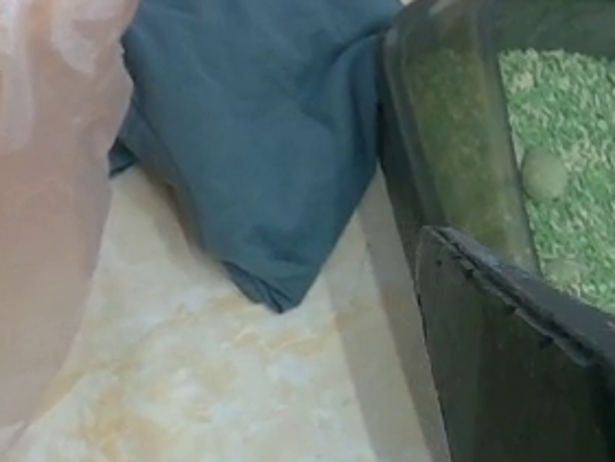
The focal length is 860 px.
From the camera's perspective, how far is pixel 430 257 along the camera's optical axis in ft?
0.481

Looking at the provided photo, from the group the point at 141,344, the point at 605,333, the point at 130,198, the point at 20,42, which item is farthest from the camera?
the point at 130,198

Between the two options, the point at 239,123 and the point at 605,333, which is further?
the point at 239,123

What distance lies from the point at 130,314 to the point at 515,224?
182 millimetres

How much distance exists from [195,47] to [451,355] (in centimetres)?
32.7

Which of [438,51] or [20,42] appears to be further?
[438,51]

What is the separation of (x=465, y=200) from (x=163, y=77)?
15.4 cm

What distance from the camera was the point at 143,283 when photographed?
424 mm

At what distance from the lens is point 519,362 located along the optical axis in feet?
0.366

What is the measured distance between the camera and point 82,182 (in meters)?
0.233

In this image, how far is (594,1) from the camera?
49.6 cm

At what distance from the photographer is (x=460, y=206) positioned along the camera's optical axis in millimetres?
412

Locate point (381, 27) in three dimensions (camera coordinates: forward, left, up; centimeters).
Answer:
(51.7, -4.4, 12.2)

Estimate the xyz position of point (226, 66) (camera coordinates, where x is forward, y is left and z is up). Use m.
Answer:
(0.452, 0.043, 0.088)

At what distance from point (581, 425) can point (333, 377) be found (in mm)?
343

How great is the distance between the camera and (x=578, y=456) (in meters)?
0.098

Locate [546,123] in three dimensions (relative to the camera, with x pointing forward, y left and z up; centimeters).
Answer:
(52.5, -13.7, 6.4)

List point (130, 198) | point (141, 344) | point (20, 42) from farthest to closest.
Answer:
point (130, 198)
point (141, 344)
point (20, 42)

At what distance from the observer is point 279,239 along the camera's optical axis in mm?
426

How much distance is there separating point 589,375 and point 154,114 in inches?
13.46

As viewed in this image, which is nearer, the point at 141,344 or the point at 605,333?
the point at 605,333

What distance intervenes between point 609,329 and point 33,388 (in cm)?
21.9

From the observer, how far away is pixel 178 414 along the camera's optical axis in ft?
1.320
